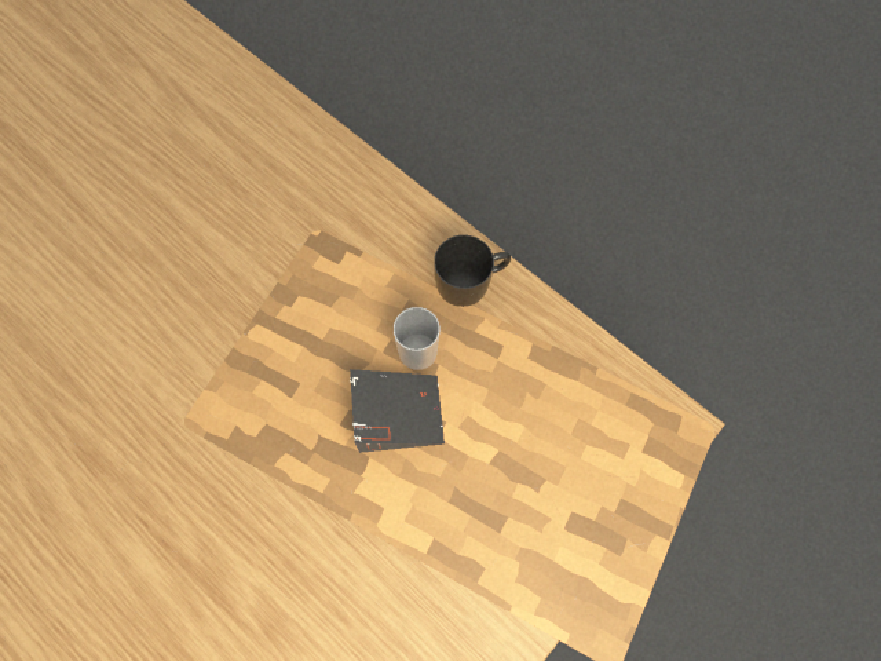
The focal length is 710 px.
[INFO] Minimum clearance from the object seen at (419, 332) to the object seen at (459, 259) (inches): 2.1
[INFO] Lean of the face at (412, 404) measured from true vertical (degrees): 61
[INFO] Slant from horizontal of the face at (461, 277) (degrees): 0
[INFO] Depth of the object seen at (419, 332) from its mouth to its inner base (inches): 3.4
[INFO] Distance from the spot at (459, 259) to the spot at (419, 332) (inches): 5.2
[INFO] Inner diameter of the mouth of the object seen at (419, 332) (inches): 2.2
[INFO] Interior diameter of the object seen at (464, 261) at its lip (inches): 3.1
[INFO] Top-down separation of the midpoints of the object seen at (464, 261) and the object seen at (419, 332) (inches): 4.9
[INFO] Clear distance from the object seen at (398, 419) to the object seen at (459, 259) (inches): 4.2
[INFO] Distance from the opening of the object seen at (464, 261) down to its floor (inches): 2.7
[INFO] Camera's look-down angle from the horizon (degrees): 69
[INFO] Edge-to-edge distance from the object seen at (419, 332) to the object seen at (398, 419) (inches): 0.4
